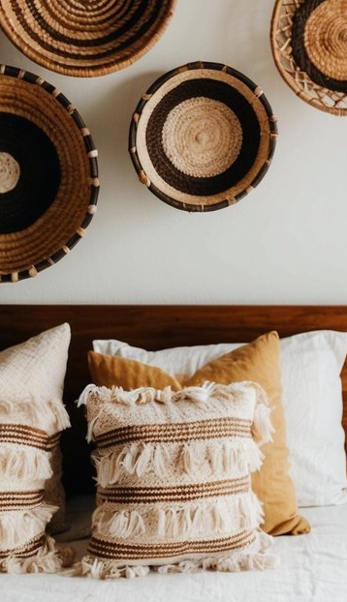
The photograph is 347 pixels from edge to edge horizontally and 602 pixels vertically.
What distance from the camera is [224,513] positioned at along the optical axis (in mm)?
1977

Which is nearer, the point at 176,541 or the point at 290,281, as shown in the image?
the point at 176,541

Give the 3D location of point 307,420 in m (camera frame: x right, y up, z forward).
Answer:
(0.33, -0.29, 2.29)

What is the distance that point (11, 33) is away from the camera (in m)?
2.31

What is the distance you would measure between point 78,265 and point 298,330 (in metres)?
0.61

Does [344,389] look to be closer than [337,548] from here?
No

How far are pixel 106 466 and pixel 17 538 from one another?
238mm

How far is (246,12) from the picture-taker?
2.37 meters

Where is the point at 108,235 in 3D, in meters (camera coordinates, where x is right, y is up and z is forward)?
(-0.17, 0.17, 2.48)

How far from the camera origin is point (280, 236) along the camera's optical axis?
8.07ft

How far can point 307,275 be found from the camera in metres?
2.47

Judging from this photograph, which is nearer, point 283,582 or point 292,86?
point 283,582

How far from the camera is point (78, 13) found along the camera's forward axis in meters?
2.36

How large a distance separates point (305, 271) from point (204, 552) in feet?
2.71

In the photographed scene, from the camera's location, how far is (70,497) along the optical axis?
2434mm

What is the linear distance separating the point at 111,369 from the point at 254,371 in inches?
12.8

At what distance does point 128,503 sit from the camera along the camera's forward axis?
78.0 inches

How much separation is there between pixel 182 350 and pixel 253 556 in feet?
1.80

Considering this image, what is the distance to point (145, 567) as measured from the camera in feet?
6.44

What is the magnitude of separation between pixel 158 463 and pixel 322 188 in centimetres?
89

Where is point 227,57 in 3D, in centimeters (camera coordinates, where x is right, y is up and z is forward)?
(14, 64, 239)
